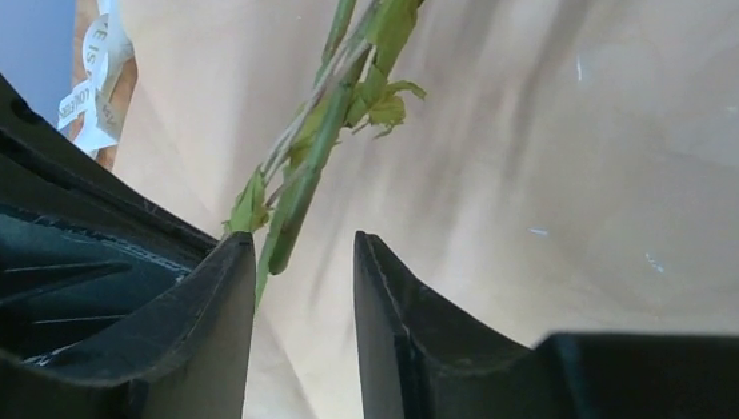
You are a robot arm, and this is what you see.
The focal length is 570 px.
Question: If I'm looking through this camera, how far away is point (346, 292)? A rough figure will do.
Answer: 236 millimetres

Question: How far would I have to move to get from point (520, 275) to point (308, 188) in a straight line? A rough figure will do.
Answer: 70 millimetres

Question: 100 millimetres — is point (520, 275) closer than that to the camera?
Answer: Nope

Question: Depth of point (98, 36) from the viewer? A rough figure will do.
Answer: 368 millimetres

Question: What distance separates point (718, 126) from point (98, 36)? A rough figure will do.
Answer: 367 millimetres

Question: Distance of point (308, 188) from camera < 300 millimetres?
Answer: Yep

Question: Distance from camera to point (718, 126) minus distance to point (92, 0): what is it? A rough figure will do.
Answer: -314 millimetres

